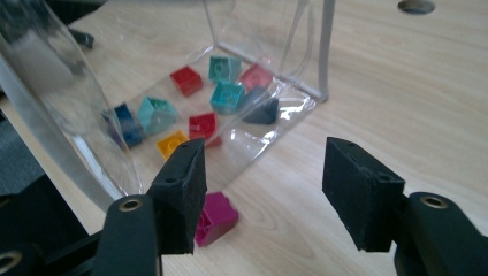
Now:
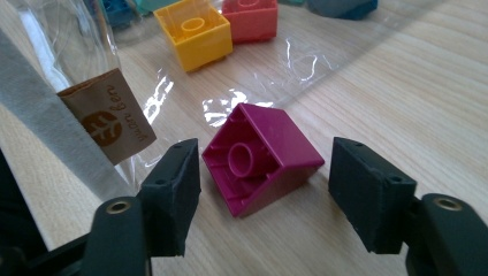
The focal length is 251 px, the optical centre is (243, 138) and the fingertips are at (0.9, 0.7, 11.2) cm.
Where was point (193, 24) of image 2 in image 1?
[174, 144]
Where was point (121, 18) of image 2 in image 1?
[134, 141]
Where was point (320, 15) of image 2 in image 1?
[247, 122]
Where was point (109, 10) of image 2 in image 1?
[127, 138]
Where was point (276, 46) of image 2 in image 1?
[223, 147]
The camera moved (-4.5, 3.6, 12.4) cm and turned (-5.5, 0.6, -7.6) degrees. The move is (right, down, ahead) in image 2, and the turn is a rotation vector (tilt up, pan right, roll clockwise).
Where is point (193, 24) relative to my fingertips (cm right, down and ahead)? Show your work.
Same point in image 1: (174, 144)
Lens distortion: small
Without the rotation = (174, 144) rotated by (5.5, -0.6, 7.6) degrees = (172, 110)
Parallax in y = 110 - 24 = 86 px
Pixels from centre = 110 - 138 = -28 px
Depth = (focal length * move down - pixels from centre * move ahead) / parallax = (251 * 3.6 - (-28) * 12.4) / 86 = (903.6 - (-347.2)) / 86 = 1250.8 / 86 = 14.5 cm
Right of the camera = (x - centre x) * depth / focal length = (193 - 243) * 14.5 / 251 = -2.9 cm
Down from the camera = (y - centre y) * depth / focal length = (24 - 138) * 14.5 / 251 = -6.6 cm
From the fingertips = (right, down, depth) - fingertips = (-2.9, -6.6, 14.5) - (0.9, 0.7, 11.2) = (-3.8, -7.3, 3.3) cm
Between the fingers? no
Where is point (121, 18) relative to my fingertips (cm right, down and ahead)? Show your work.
Same point in image 1: (134, 141)
Lens distortion: small
Without the rotation = (134, 141) rotated by (5.5, -0.6, 7.6) degrees = (132, 102)
Parallax in y = 102 - 18 = 84 px
Pixels from centre = 102 - 138 = -36 px
Depth = (focal length * move down - pixels from centre * move ahead) / parallax = (251 * 3.6 - (-36) * 12.4) / 84 = (903.6 - (-446.4)) / 84 = 1350 / 84 = 16.1 cm
Right of the camera = (x - centre x) * depth / focal length = (121 - 243) * 16.1 / 251 = -7.8 cm
Down from the camera = (y - centre y) * depth / focal length = (18 - 138) * 16.1 / 251 = -7.7 cm
From the fingertips = (right, down, depth) - fingertips = (-7.8, -7.7, 16.1) - (0.9, 0.7, 11.2) = (-8.7, -8.4, 4.9) cm
Between the fingers? no
